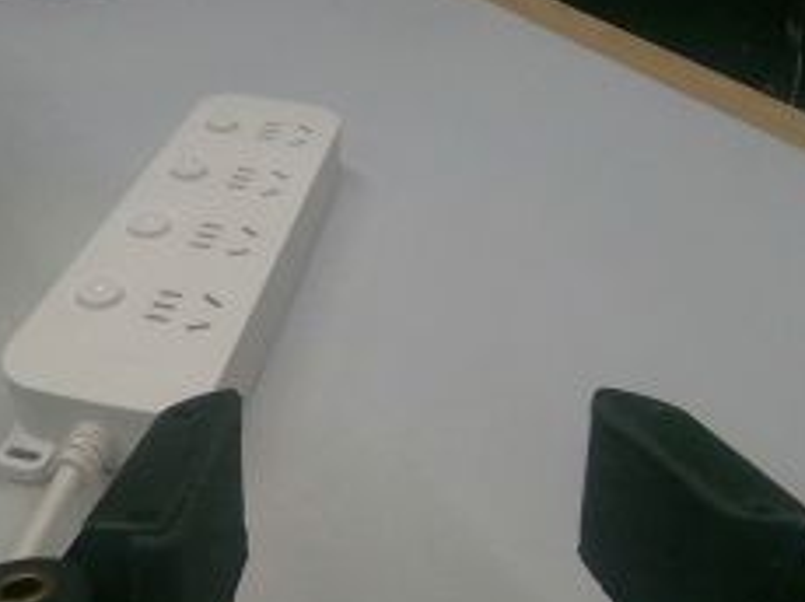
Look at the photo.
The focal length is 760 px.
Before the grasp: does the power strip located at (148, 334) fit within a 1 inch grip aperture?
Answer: no
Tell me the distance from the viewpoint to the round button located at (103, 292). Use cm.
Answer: Close to 25.1 centimeters.
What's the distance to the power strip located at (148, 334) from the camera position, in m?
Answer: 0.241 meters, roughly.
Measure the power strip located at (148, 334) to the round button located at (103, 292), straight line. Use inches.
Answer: It comes to 1.0 inches.
